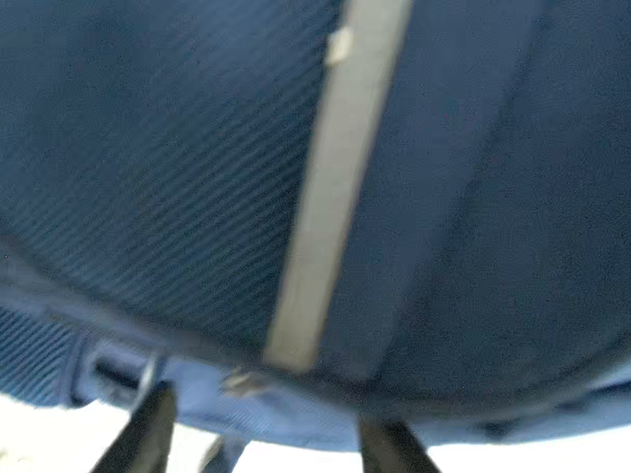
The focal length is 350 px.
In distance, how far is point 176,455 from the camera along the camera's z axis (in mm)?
210

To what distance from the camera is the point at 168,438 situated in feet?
0.292

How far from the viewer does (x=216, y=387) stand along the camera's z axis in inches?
3.95

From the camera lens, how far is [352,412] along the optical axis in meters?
0.092

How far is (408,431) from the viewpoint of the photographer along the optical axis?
8.1cm

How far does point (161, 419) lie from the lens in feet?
0.267

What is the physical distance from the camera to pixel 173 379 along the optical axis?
101 mm
